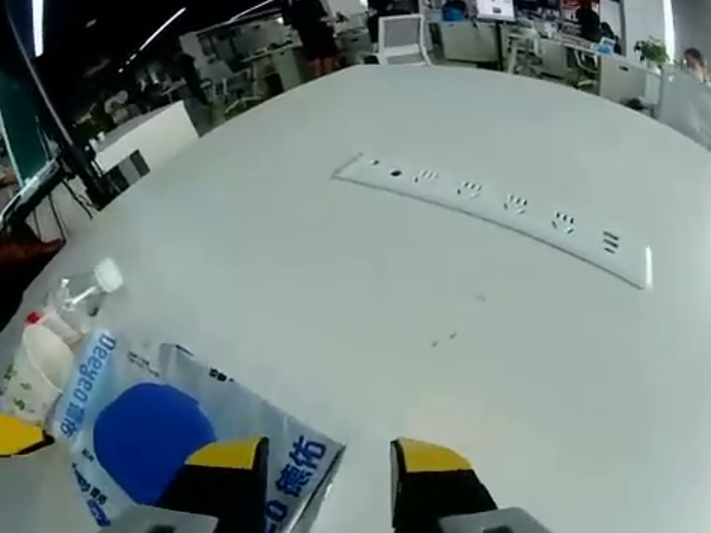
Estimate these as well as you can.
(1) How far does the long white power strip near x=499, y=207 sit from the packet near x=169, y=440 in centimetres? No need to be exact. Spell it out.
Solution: twenty-eight centimetres
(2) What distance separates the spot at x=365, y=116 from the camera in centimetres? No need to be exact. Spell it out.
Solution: forty-four centimetres
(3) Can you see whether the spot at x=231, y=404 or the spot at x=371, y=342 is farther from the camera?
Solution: the spot at x=371, y=342
